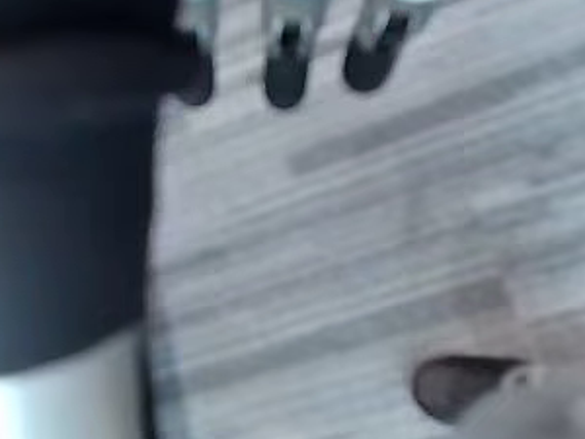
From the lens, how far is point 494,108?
1.953ft

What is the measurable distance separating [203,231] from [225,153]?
8.9cm

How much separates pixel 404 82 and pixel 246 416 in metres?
0.364

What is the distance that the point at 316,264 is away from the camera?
585 mm

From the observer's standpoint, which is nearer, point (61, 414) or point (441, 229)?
point (61, 414)

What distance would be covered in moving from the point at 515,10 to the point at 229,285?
0.386 meters

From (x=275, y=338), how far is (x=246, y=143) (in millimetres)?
210

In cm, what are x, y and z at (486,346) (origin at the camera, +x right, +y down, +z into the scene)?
(16.5, 11.1, 54.3)

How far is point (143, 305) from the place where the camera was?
0.204 ft

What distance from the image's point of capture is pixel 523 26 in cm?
61.2

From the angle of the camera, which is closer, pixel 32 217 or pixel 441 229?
pixel 32 217

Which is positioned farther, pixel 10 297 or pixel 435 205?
pixel 435 205

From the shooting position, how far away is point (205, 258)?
23.89 inches

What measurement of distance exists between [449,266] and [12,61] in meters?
0.547

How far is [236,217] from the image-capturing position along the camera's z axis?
0.614 m

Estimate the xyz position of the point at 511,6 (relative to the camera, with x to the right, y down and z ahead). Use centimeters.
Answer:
(20.8, -20.6, 62.0)

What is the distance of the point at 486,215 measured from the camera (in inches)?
22.42

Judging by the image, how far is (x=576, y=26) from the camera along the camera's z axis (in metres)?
0.603

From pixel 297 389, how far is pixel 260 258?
132mm

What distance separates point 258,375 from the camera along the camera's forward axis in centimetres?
56.7

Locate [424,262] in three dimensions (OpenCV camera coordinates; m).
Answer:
(0.118, 0.040, 0.569)
